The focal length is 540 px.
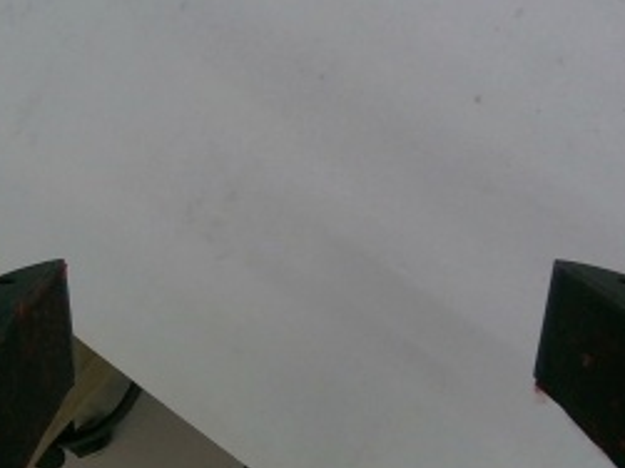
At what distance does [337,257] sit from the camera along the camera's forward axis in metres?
0.228

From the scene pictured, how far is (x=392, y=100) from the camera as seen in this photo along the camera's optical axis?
0.761ft

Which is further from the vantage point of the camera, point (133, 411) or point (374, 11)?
point (133, 411)

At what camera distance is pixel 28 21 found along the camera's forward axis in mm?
249

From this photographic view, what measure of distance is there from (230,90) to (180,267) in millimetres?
81

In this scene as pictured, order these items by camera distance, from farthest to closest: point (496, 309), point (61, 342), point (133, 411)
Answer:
1. point (133, 411)
2. point (496, 309)
3. point (61, 342)

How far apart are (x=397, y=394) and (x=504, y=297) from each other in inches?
2.25

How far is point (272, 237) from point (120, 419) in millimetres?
825

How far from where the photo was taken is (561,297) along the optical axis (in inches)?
3.94

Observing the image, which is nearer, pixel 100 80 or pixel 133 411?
pixel 100 80

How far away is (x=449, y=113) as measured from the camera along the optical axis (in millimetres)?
230

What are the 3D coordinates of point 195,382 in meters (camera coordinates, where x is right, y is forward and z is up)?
(-0.051, 0.229, -0.064)

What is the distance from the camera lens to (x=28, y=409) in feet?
0.249

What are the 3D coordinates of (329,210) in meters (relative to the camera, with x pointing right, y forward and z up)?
(0.007, 0.230, 0.010)

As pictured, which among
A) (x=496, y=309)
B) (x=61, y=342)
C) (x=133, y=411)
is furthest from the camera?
(x=133, y=411)

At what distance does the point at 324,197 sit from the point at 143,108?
9.2cm

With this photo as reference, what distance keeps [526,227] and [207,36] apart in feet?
0.512

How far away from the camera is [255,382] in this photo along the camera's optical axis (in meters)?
0.227

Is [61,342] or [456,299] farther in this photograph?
[456,299]

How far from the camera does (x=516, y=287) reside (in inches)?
8.72

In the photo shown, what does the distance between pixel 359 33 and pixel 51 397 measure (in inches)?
7.75

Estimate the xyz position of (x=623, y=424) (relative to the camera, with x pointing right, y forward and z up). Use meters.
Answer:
(0.047, 0.086, -0.029)

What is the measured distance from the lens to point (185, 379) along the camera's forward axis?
230mm
